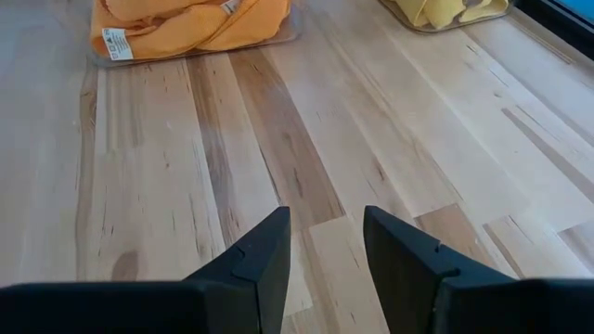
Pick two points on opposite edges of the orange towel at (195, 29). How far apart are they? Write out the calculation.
Real size ≈ 18.3 cm
Edges: (91, 29), (277, 29)
Size in pixels = 277 - 91 = 186 px
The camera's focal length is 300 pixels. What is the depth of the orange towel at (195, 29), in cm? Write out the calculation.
Depth = focal length * real size / size in pixels = 300 * 18.3 / 186 = 29.5 cm
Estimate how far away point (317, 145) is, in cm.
25.7
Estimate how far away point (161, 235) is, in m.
0.212
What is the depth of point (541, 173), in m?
0.241
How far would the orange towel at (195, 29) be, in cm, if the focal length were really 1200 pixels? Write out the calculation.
Depth = focal length * real size / size in pixels = 1200 * 18.3 / 186 = 118.1 cm
